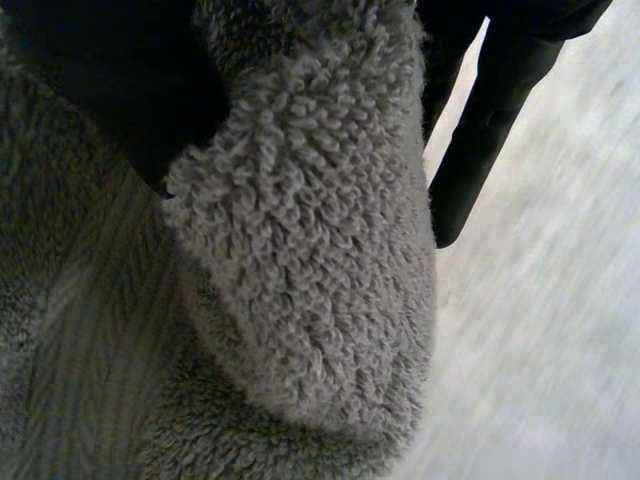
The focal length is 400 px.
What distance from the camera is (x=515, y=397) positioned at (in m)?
0.462

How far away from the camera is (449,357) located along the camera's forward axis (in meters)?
0.468

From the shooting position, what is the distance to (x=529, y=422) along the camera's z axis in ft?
1.499

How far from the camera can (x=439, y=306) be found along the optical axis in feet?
1.586

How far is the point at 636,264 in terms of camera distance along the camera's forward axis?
515mm

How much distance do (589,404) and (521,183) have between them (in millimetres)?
285

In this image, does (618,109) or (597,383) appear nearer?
(597,383)

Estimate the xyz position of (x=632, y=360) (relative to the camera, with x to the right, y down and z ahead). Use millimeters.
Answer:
(391, 153, 483)

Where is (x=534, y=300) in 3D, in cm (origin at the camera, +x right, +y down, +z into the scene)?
(27.4, 8.0, 49.3)

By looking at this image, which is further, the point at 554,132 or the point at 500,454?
the point at 554,132

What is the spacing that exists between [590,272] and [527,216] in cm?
10.7

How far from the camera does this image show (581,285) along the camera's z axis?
1.648ft

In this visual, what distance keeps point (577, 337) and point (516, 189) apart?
202 millimetres

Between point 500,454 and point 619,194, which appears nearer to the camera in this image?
point 500,454

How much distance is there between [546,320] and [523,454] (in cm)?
15.9

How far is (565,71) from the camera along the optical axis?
0.583 m

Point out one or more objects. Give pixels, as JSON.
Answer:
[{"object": "folded grey terry towel", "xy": [299, 250]}]

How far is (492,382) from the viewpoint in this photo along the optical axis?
0.465m
